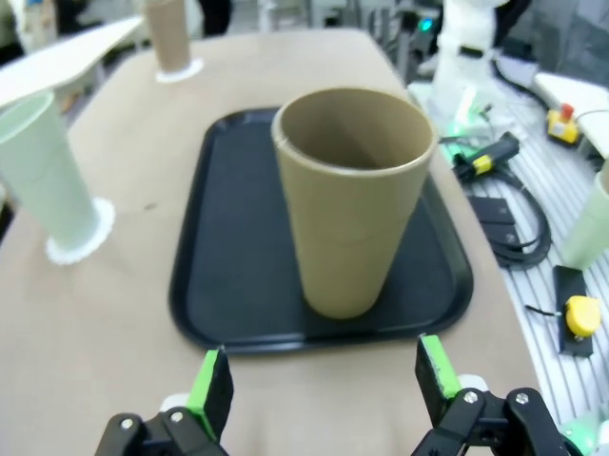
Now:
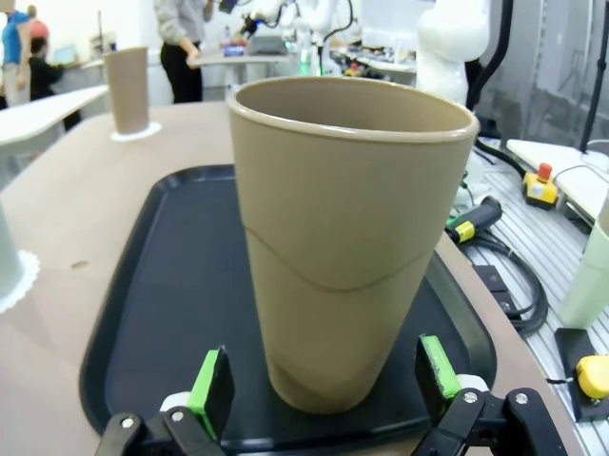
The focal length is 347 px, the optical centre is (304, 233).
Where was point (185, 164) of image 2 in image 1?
[231, 106]
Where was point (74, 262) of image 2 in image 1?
[146, 205]
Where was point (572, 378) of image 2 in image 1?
[561, 313]
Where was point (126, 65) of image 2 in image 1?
[166, 14]
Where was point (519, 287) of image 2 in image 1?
[526, 221]
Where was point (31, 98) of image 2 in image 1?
[59, 33]
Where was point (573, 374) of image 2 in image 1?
[562, 310]
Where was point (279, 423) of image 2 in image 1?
[312, 322]
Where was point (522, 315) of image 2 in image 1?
[525, 248]
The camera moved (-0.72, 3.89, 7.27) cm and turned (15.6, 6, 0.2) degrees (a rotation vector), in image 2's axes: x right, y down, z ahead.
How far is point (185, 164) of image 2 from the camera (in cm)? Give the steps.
In image 1: (231, 106)
Lens distortion: too large to triangulate
Estimated depth: about 44.7 cm
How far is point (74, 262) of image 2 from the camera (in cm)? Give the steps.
In image 1: (146, 205)
Lens distortion: too large to triangulate
Estimated depth: about 27.0 cm
